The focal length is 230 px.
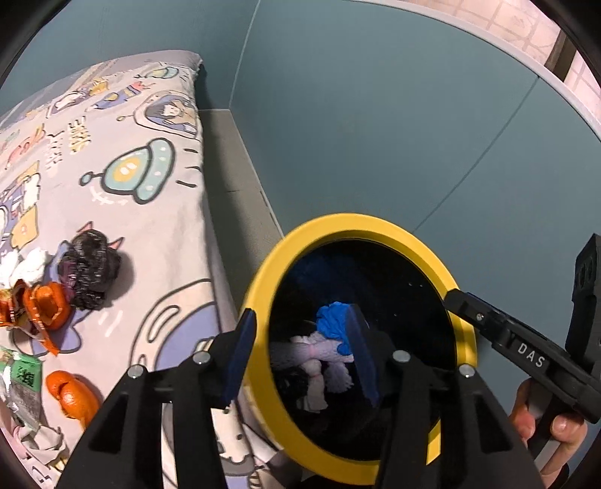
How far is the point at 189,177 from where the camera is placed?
0.305 meters

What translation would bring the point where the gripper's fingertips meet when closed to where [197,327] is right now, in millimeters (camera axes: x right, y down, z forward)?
(-100, 35, 69)

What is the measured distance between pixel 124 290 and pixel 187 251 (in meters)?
0.087

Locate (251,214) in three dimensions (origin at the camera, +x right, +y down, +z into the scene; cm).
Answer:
(-20.2, -16.6, 91.9)

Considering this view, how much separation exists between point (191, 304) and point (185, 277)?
3.1cm

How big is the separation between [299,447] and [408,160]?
0.446 m

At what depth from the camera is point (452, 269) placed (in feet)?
1.098

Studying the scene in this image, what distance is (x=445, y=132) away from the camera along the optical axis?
0.942 ft

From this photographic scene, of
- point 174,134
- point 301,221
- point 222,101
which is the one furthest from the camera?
point 222,101

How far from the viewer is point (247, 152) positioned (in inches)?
44.49

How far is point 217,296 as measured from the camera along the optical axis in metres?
0.237

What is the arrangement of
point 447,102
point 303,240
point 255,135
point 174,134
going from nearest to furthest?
point 303,240 → point 447,102 → point 174,134 → point 255,135

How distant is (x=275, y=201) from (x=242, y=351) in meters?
0.859

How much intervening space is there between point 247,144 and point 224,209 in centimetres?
46.7

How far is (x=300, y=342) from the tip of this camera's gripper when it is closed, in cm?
26.2

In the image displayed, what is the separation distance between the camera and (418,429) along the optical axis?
0.144 ft

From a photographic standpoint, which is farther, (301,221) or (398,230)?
(301,221)

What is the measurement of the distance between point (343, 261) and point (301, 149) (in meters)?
0.533

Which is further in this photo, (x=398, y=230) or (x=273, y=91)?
(x=273, y=91)

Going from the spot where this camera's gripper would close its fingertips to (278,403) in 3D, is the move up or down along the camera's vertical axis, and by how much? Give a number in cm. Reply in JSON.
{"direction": "down", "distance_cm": 6.3}

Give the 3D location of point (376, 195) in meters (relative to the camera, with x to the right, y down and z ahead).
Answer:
(0.161, -0.127, 0.461)

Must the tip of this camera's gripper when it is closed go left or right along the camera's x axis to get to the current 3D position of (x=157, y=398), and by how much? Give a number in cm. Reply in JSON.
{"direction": "left", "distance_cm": 5.3}

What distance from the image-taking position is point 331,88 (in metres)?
0.492

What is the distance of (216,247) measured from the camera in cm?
28.9

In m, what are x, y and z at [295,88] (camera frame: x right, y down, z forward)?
(-0.016, -0.565, 0.633)

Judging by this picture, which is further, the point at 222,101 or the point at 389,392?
the point at 222,101

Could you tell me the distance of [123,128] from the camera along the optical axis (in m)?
0.307
